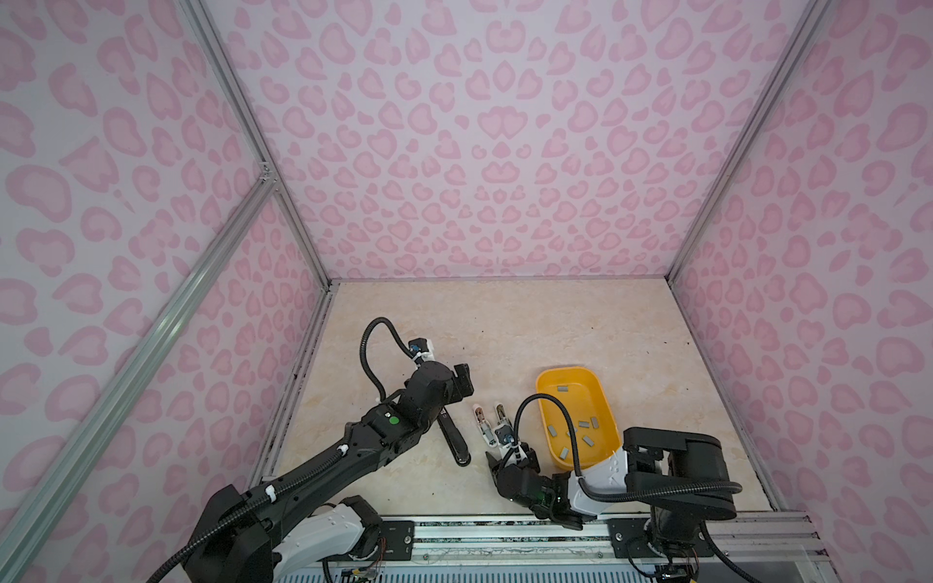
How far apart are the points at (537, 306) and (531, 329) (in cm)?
10.0
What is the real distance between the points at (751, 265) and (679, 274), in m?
0.30
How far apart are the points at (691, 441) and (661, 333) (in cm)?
66.9
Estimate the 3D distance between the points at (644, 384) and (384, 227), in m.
0.88
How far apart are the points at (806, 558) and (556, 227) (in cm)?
94.5
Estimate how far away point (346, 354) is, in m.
1.05
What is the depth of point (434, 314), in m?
1.14
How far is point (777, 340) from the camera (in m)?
0.86
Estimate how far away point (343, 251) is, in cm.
118.4
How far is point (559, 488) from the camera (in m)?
0.67
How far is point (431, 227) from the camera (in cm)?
111.7
